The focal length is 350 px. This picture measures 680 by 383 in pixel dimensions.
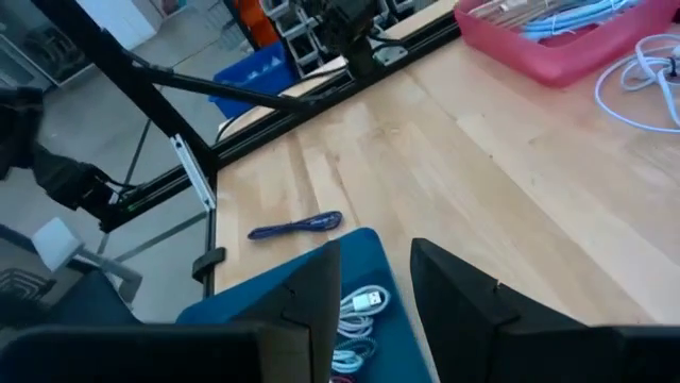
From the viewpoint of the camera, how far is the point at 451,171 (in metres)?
0.45

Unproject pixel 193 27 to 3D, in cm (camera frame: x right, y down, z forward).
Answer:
(-231.3, -261.8, 535.5)

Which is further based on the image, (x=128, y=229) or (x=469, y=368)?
(x=128, y=229)

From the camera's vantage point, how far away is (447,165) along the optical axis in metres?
0.46

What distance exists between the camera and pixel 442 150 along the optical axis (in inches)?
18.89

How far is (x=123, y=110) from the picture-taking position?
4262mm

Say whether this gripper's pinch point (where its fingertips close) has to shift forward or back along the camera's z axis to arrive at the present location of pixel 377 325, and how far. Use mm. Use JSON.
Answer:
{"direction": "forward", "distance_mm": 248}

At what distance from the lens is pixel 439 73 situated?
0.60m

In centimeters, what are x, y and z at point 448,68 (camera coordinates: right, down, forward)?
(18.7, -22.0, 60.0)

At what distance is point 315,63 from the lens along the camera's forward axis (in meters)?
2.27

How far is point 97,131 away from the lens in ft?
13.69

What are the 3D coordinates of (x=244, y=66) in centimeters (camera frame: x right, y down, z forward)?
(-70.8, -93.6, 251.2)

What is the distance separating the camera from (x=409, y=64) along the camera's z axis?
0.66 meters

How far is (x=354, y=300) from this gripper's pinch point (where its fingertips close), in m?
0.26

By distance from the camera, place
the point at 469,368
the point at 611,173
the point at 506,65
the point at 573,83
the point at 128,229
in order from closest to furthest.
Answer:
the point at 469,368, the point at 611,173, the point at 573,83, the point at 506,65, the point at 128,229

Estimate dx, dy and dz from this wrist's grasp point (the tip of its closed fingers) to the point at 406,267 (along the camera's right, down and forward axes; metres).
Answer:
(0.062, 0.064, 0.280)

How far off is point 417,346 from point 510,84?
15.69 inches

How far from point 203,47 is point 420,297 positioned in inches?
208.47

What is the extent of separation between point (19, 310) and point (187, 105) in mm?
2776

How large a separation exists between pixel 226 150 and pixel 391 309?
500mm

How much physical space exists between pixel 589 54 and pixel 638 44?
0.06m

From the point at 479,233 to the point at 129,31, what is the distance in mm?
6809

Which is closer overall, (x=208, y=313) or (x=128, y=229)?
(x=208, y=313)

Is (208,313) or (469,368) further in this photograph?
(208,313)

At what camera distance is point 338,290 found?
0.09 meters

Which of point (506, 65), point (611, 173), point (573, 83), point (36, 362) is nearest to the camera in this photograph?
point (36, 362)

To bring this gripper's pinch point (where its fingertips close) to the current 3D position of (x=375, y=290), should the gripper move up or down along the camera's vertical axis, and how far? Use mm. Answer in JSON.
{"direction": "down", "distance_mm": 83}
